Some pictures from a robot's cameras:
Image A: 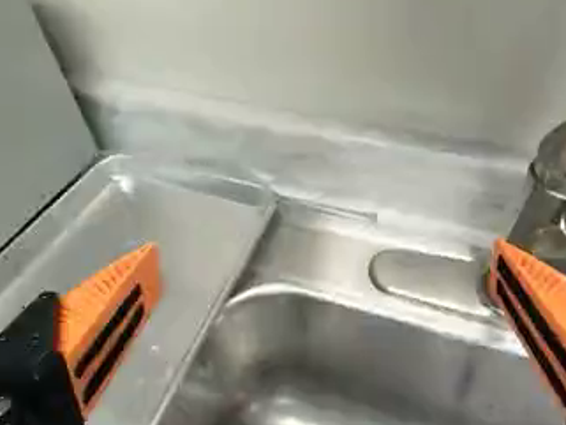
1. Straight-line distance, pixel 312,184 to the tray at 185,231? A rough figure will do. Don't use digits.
Fifteen centimetres.
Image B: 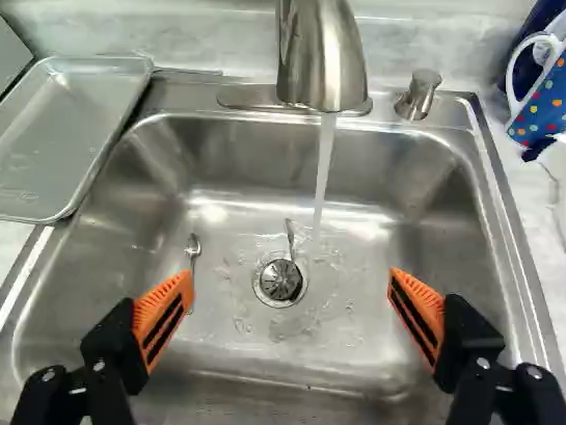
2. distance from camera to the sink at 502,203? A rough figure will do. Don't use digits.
Thirty-two centimetres.
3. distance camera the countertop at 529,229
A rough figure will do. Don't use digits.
Thirty centimetres.
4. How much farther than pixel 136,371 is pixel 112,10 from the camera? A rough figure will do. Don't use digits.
Twenty-nine centimetres.
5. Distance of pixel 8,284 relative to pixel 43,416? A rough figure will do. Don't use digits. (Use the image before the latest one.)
Thirty-nine centimetres.
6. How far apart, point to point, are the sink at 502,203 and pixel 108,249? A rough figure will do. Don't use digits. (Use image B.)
Fifty-seven centimetres.
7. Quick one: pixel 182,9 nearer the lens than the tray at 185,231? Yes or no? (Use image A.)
Yes.
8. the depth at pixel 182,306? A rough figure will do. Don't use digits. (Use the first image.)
Forty-two centimetres.
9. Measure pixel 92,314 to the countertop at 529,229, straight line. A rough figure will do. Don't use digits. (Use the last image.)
Sixty centimetres.
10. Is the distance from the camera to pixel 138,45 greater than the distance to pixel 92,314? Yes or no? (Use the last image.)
Yes.
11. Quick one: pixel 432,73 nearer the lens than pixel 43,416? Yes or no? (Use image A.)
No.
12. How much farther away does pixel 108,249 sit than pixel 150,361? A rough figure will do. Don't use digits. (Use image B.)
Twenty-six centimetres.
